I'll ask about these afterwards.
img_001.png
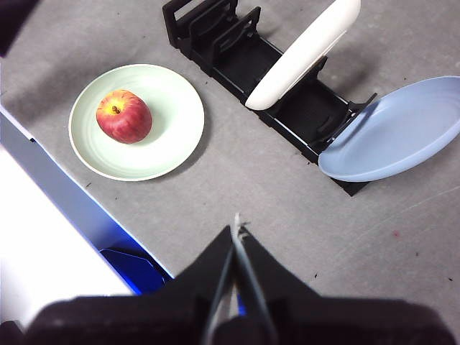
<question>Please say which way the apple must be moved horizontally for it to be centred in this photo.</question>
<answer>right</answer>
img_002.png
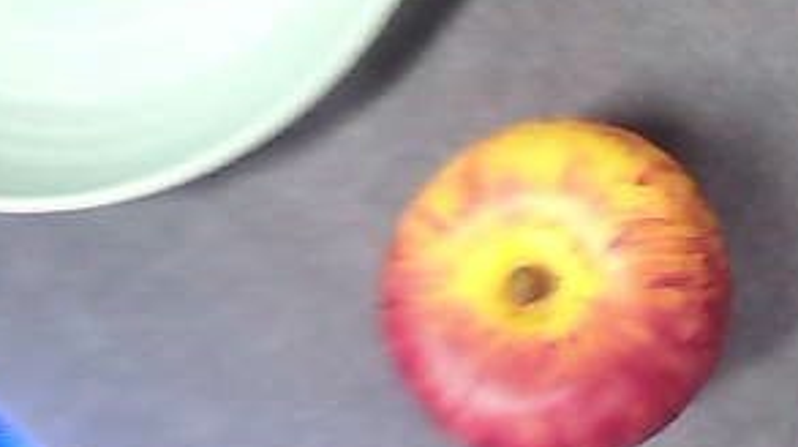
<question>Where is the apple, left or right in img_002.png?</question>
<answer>right</answer>
